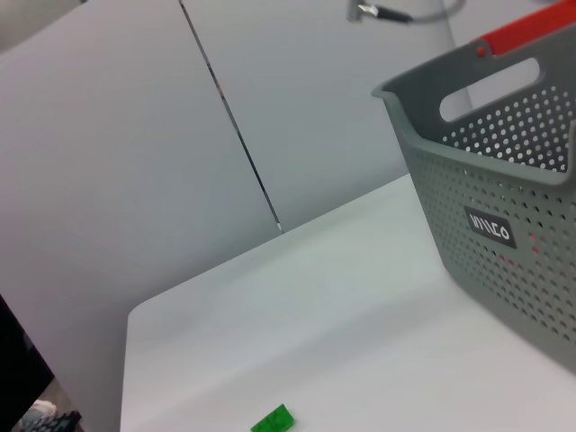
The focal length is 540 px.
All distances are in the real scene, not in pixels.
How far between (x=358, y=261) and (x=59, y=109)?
1.387ft

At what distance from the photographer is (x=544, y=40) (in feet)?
1.745

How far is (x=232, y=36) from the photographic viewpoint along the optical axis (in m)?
0.727

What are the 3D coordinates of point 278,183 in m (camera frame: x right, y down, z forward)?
(-0.022, -0.051, 0.803)

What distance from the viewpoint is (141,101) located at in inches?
28.38

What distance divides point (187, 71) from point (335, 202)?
288 millimetres

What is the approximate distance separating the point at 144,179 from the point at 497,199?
1.720 ft

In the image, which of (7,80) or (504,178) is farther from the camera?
(7,80)

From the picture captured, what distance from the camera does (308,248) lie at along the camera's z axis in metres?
0.713

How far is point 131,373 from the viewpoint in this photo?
1.953 feet

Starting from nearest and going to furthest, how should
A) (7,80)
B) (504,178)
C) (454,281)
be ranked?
(504,178)
(454,281)
(7,80)

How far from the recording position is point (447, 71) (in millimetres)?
518

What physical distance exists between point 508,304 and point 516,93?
0.785 ft

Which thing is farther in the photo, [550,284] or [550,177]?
[550,284]

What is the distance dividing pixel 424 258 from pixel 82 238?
18.16 inches

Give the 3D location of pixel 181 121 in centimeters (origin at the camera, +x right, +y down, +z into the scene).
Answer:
(-15.2, -13.0, 74.1)

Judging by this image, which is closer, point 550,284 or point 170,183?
point 550,284

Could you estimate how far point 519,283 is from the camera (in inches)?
14.60

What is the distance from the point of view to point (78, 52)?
2.251 feet

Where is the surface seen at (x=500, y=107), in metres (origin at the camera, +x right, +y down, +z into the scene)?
(0.204, -0.109, 0.541)

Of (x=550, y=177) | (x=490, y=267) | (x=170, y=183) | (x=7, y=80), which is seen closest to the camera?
(x=550, y=177)

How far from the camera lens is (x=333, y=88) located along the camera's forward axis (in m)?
0.782

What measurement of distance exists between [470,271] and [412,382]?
105 mm
